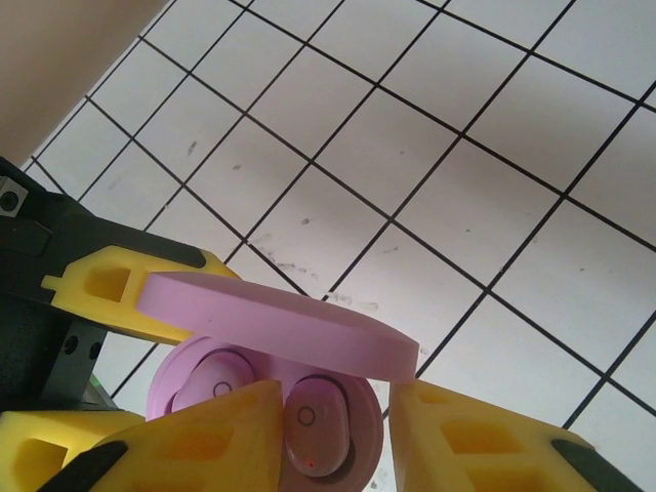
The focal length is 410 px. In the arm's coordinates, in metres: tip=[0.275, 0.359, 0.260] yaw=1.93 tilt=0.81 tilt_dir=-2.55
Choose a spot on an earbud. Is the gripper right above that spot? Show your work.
Earbud: at (315, 415)
Spot straight below the gripper: (336, 399)
Error right in the image ≈ -0.003 m
Error up in the image ≈ -0.002 m
Image right, in the arm's axes = (cos(yaw), sin(yaw)) = (cos(1.93), sin(1.93)) = (-0.352, 0.936)
Image up, in the arm's axes = (-sin(yaw), cos(yaw)) = (-0.936, -0.352)
Move = error right × image right + error up × image up = -0.003 × (-0.352, 0.936) + (-0.002) × (-0.936, -0.352) = (0.003, -0.002) m
Goal = tip + move = (0.275, 0.359) + (0.003, -0.002) = (0.278, 0.357) m
Length of the move = √(0.003² + (-0.002)²) = 0.004 m
Lined up (within 0.02 m)? 0.004 < 0.02, so yes
